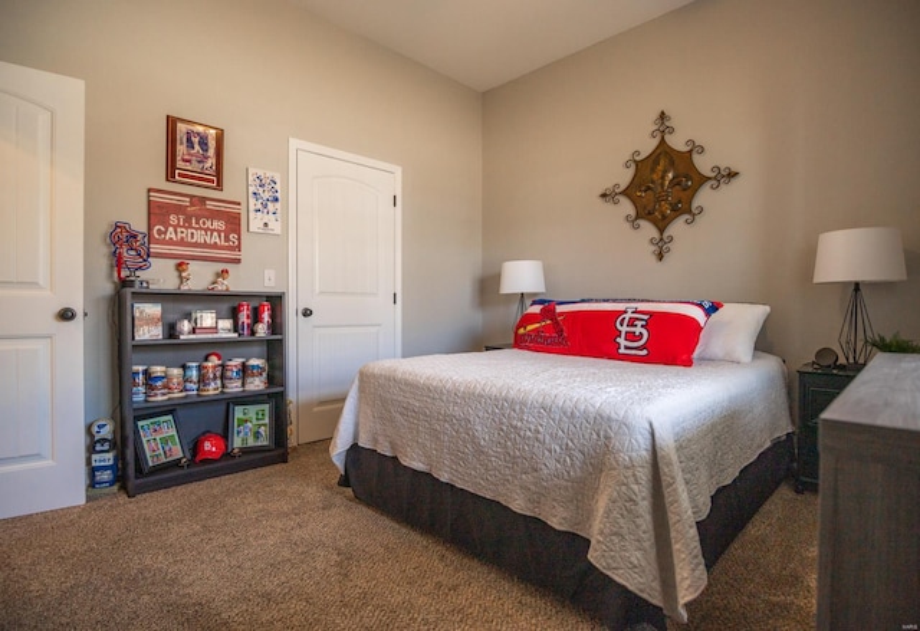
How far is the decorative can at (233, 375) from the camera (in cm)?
260.0
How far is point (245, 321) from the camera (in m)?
2.682
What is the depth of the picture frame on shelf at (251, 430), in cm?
272.9
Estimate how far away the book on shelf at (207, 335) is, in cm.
250.6
